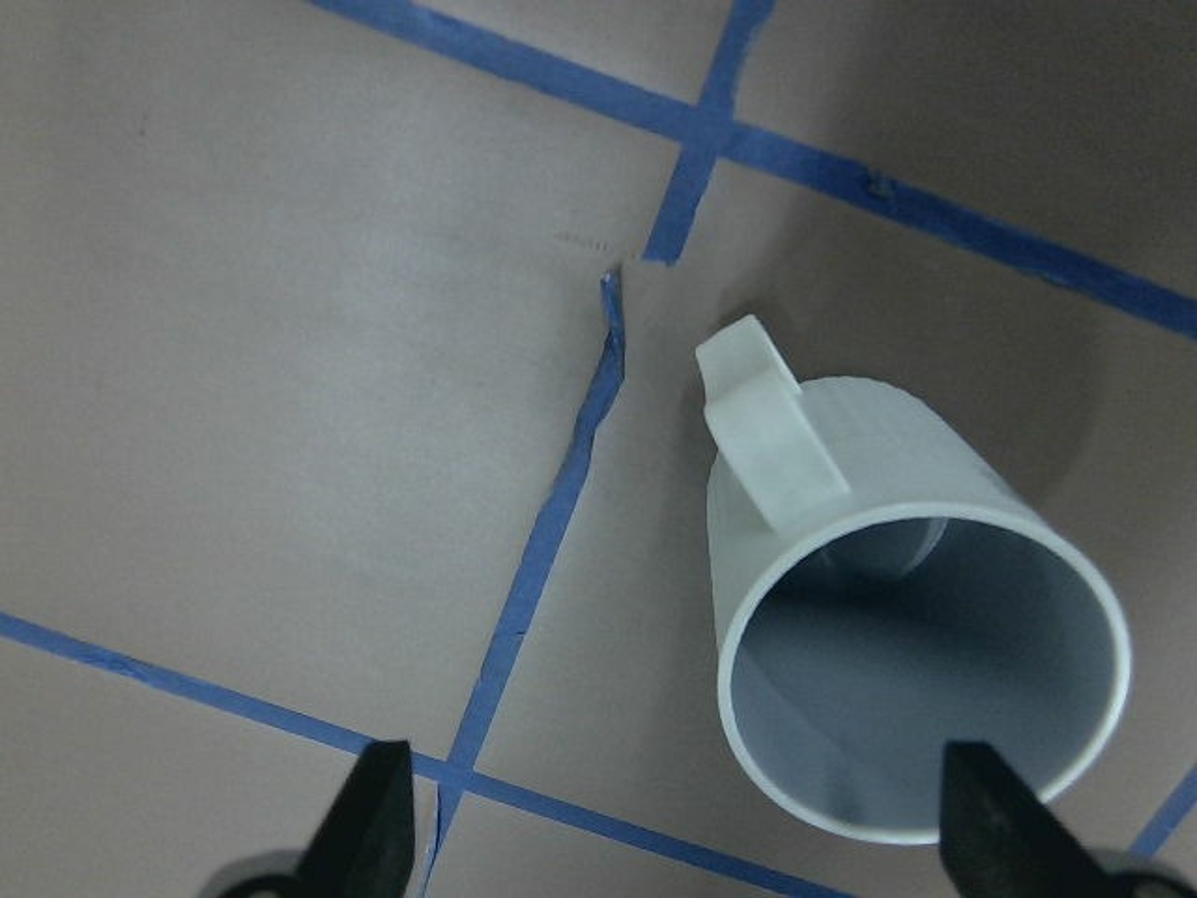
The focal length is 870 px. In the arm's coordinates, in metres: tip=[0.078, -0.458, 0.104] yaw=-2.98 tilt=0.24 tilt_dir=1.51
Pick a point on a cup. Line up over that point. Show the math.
Cup: pixel (904, 612)
Spot straight below the gripper: (663, 504)
Error right in the image: about 0.072 m
Error up in the image: about -0.028 m
Image right, in the arm's axes = (cos(yaw), sin(yaw)) = (cos(-2.98), sin(-2.98)) = (-0.987, -0.161)
Image up, in the arm's axes = (-sin(yaw), cos(yaw)) = (0.161, -0.987)
Move = error right * image right + error up * image up = 0.072 * (-0.987, -0.161) + (-0.028) * (0.161, -0.987) = (-0.076, 0.016) m
Goal = tip + move = (0.078, -0.458) + (-0.076, 0.016) = (0.002, -0.442) m
Distance to move = sqrt((-0.076)^2 + 0.016^2) = 0.078 m
Lined up already (within 0.02 m)? 0.078 >= 0.02, so no
